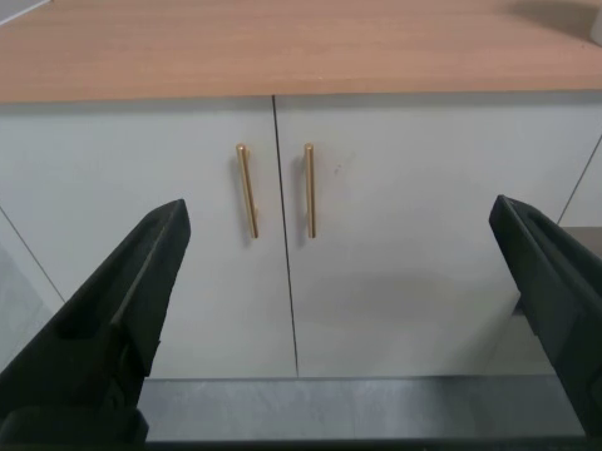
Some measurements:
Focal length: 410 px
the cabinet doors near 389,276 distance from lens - 62.6 centimetres
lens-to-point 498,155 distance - 47.9 centimetres
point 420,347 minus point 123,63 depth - 32.9 centimetres
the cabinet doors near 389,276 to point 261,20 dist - 41.7 centimetres
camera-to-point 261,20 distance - 57.4 centimetres
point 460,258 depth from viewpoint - 60.1 centimetres
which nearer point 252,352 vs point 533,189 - Point 533,189
